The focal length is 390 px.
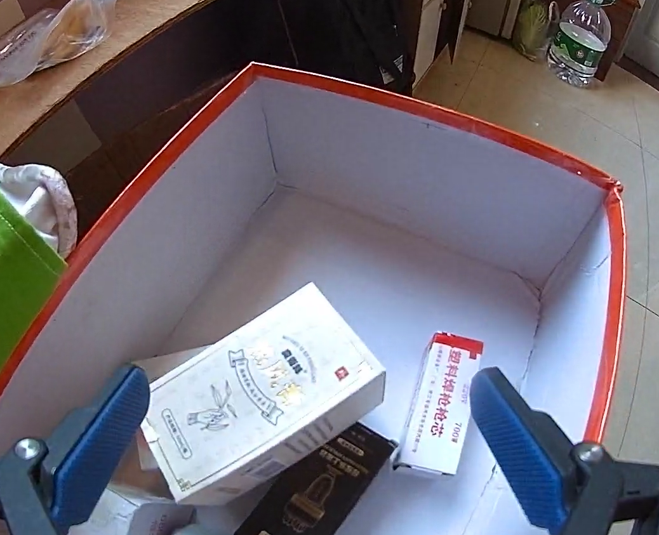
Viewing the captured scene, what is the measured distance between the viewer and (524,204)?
205mm

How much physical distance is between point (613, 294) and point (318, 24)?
0.624 meters

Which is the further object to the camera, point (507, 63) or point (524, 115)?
point (507, 63)

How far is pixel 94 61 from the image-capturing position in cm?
22.2

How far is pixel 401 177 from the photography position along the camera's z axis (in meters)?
0.237

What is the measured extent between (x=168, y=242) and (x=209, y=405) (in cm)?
10.6

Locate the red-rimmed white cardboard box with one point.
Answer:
(432, 125)

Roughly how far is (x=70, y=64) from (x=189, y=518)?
0.326 m

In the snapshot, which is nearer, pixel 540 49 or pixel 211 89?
pixel 211 89

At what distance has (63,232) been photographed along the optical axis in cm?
13.6

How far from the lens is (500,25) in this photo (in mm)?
1377

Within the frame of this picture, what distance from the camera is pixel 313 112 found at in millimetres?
222

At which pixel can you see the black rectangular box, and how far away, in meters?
[315,500], 0.160 meters

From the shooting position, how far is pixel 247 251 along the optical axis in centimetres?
27.7

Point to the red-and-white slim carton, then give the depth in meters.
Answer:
(439, 403), 0.191 meters

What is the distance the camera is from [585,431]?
0.372 ft

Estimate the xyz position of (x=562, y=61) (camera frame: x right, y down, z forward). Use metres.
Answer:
(1.027, -0.877, 1.300)

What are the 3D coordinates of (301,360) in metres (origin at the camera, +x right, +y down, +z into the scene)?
(-0.011, 0.036, 0.148)

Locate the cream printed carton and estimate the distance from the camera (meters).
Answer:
(266,398), 0.141 meters

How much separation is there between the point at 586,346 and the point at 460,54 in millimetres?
1570

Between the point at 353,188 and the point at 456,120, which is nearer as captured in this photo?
the point at 456,120
